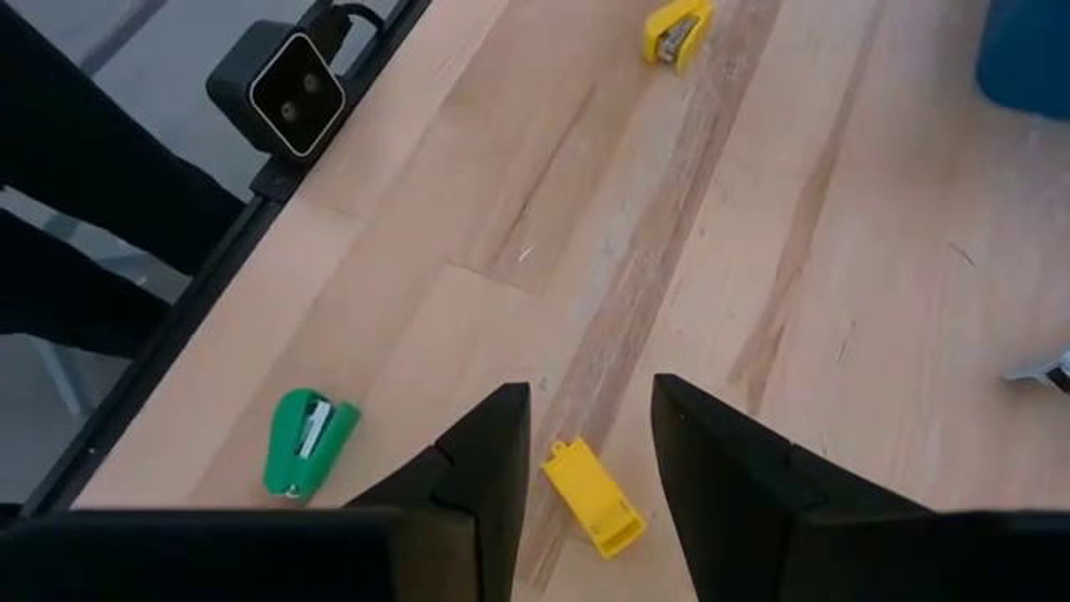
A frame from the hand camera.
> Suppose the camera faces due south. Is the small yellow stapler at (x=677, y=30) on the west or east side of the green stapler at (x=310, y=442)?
West.
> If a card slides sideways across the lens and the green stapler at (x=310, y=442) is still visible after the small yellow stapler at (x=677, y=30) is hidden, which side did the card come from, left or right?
Right.
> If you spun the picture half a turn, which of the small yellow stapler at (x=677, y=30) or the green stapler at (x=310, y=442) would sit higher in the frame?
The green stapler.
